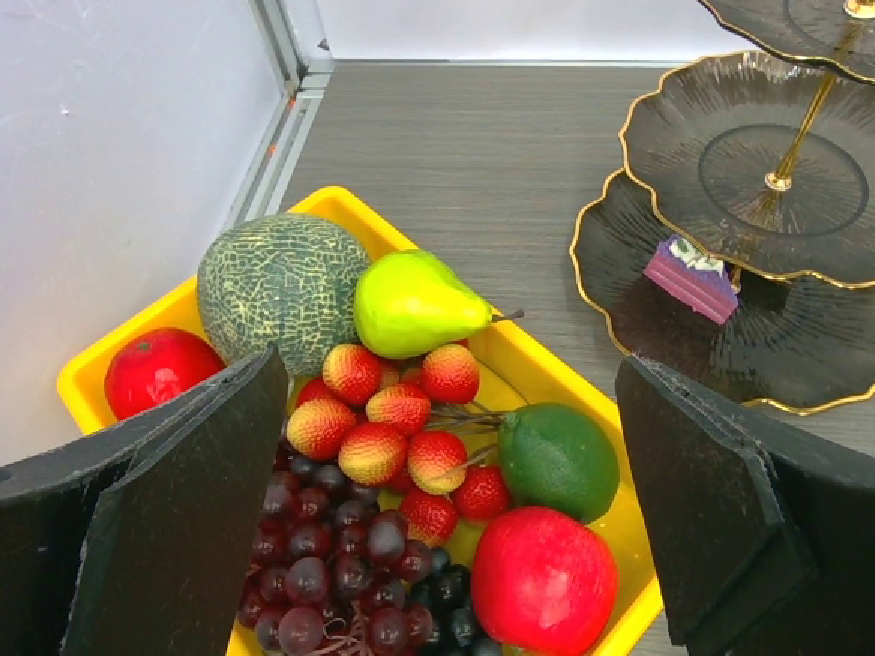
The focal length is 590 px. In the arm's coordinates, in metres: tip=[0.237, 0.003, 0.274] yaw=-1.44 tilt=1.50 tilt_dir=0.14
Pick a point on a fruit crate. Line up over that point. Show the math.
Fruit crate: at (521, 371)
Spot straight below the gripper: (487, 550)
Error right in the image ≈ 0.025 m
Error up in the image ≈ 0.120 m
Image right, in the arm's axes = (cos(yaw), sin(yaw)) = (cos(-1.44), sin(-1.44)) = (0.130, -0.991)
Image up, in the arm's axes = (-sin(yaw), cos(yaw)) = (0.991, 0.130)
Move = error right × image right + error up × image up = 0.025 × (0.130, -0.991) + 0.120 × (0.991, 0.130) = (0.122, -0.009) m
New position = tip + move = (0.237, 0.003) + (0.122, -0.009) = (0.359, -0.006) m
Distance to move = √(0.122² + (-0.009)²) = 0.122 m
Lined up before the move (within 0.02 m)? 0.122 ≥ 0.02, so no
